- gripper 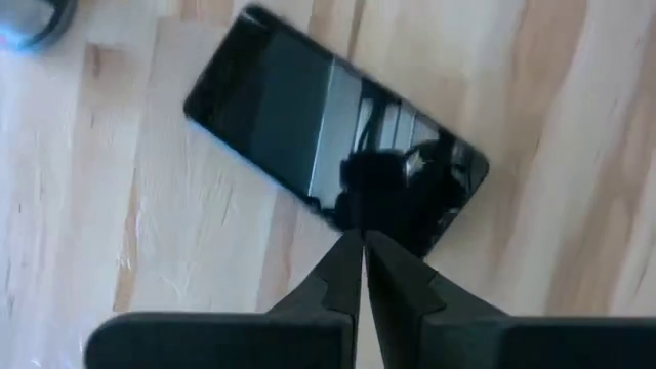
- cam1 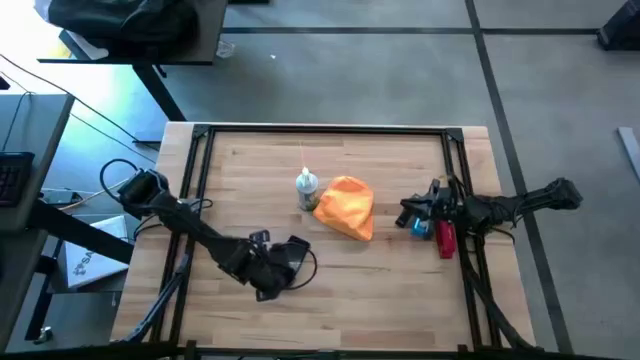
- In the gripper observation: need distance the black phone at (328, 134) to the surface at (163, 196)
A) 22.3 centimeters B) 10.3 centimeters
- B
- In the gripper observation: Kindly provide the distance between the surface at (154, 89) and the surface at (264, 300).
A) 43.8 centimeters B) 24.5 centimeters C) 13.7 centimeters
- C
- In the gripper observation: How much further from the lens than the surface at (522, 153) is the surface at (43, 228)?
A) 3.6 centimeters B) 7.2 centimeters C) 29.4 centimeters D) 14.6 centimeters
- A
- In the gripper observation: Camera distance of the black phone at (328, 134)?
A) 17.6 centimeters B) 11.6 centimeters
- A
